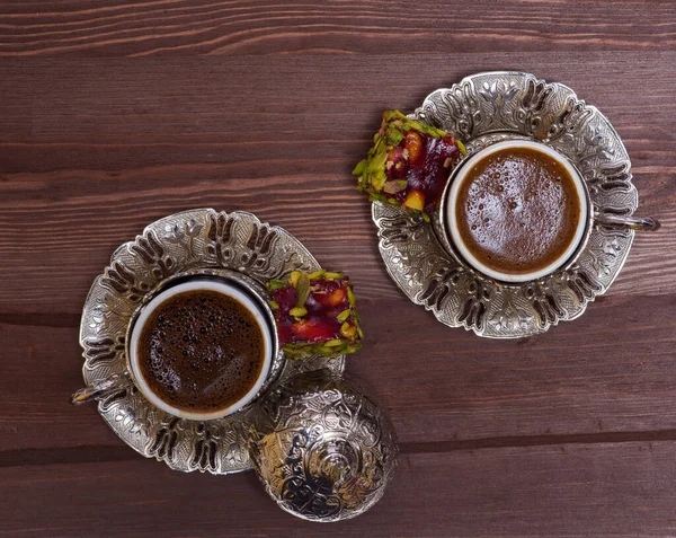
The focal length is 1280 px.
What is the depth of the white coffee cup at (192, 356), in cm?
55.1
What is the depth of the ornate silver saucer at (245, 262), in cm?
57.0
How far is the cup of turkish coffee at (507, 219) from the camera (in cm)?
55.8
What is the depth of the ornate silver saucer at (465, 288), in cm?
57.1
